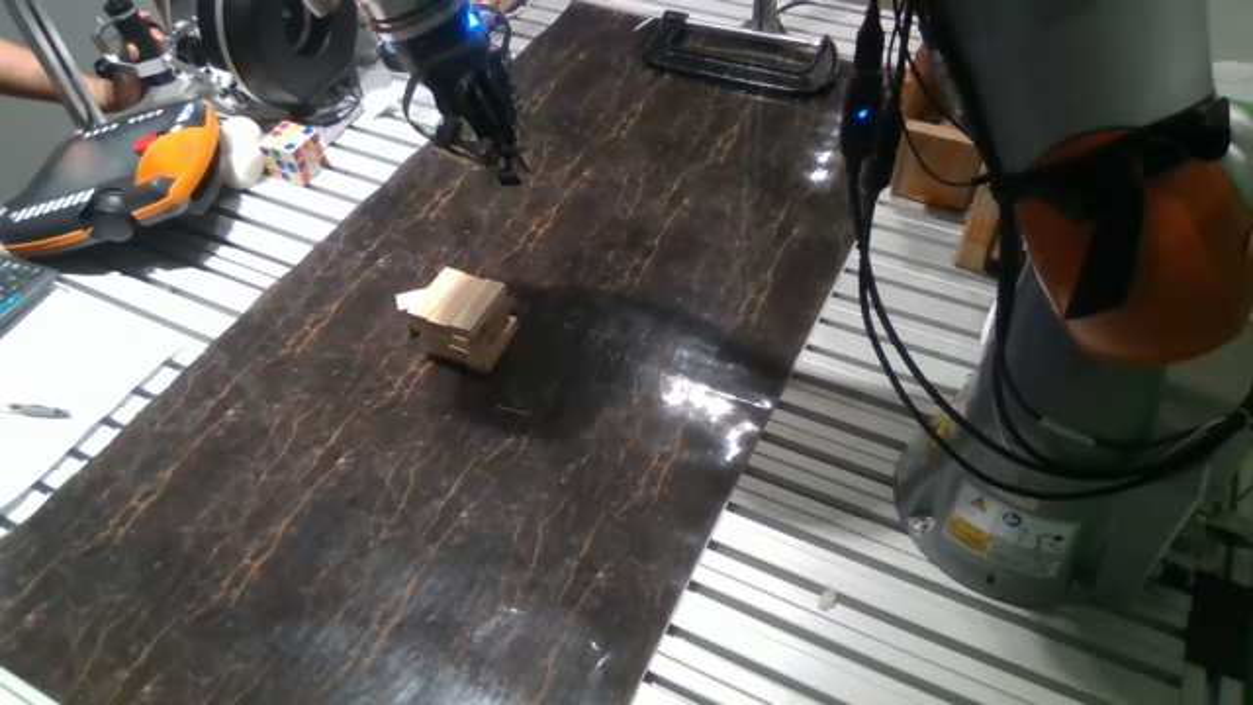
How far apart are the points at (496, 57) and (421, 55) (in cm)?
10.9
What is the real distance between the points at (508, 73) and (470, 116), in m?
0.075
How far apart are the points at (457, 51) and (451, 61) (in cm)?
0.9
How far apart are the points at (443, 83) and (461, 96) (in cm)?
2.2
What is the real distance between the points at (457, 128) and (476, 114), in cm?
2.5
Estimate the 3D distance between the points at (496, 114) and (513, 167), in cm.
5.0
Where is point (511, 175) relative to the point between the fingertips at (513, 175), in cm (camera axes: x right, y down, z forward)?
0.0, 0.3, -1.7
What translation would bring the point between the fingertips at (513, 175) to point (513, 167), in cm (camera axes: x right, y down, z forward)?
0.3, -0.3, -2.2
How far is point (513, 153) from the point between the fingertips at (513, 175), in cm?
2.2
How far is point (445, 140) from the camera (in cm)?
74.3
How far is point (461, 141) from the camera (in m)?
0.745
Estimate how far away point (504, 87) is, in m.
0.812
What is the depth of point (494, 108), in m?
0.794
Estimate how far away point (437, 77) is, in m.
0.725
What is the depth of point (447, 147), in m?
0.754
